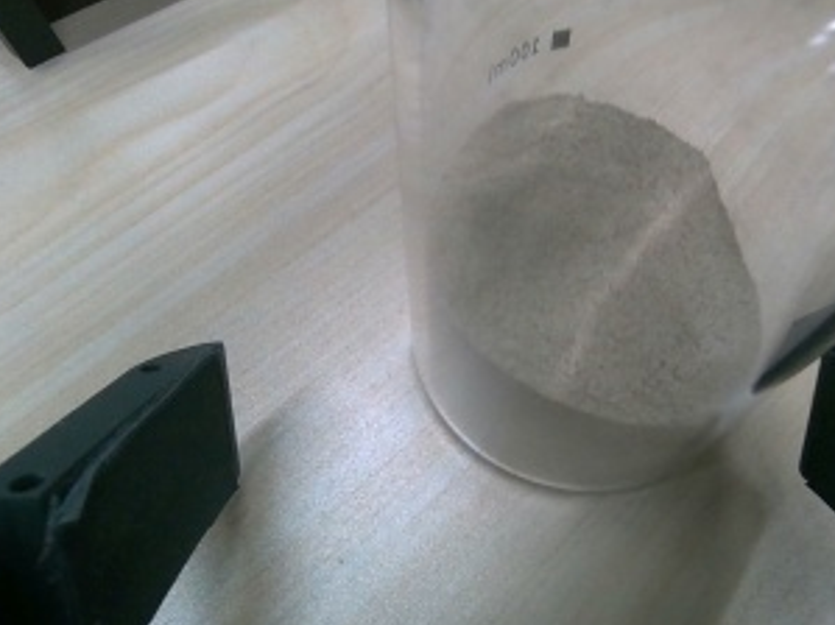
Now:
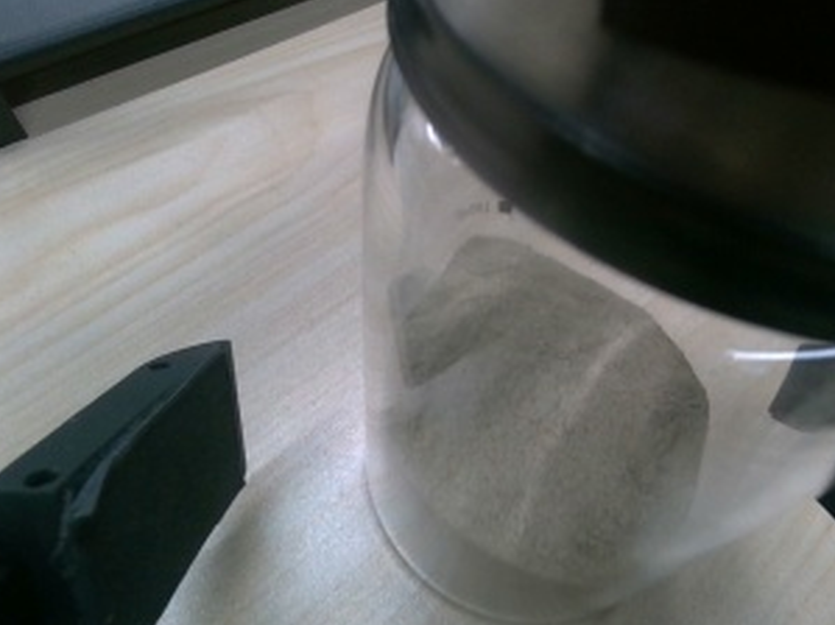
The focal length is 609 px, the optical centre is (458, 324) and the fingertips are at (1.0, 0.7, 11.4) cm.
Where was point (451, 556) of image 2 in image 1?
[501, 413]
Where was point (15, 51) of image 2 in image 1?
out of view
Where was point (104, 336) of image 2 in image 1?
[153, 235]
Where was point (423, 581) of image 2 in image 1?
[475, 454]
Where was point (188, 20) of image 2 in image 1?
out of view
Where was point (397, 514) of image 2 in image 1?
[446, 390]
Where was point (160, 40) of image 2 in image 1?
out of view
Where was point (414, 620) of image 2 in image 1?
[464, 494]
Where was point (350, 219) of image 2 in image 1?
[386, 112]
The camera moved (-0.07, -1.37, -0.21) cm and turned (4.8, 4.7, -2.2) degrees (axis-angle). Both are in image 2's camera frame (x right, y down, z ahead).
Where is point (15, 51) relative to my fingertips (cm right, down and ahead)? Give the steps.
In image 1: out of view, so can't triangulate
Estimated depth ≈ 14.1 cm
Right of the camera ≈ -10.4 cm
Down from the camera ≈ -6.4 cm
Offset = (right, down, depth) − fingertips = (-10.4, -6.4, 14.1) − (1.0, 0.7, 11.4) = (-11.4, -7.1, 2.7) cm
If I closed now, would that point be between the fingertips? no
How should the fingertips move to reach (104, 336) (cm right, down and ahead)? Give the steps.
In image 1: (153, 235)
Lens distortion: small
Corrected for the turn = (153, 235) rotated by (-4.8, -4.7, 2.2) degrees = (94, 271)
Disparity in y = 271 − 336 = -65 px
Pixels from centre = 271 − 324 = -53 px
Depth = (focal length × move down − pixels from centre × move ahead) ÷ disparity = (609 × (-1.37) − (-53) × (-0.21)) ÷ (-65) = (-834.33 − 11.13) ÷ (-65) = -845.46 ÷ (-65) = 13.0 cm
Right of the camera = (x − centre x) × depth ÷ focal length = (104 − 458) × 13.0 ÷ 609 = -7.6 cm
Down from the camera = (y − centre y) × depth ÷ focal length = (336 − 324) × 13.0 ÷ 609 = 0.3 cm
Offset = (right, down, depth) − fingertips = (-7.6, 0.3, 13.0) − (1.0, 0.7, 11.4) = (-8.6, -0.4, 1.6) cm
If I closed now, would that point be between the fingertips? no
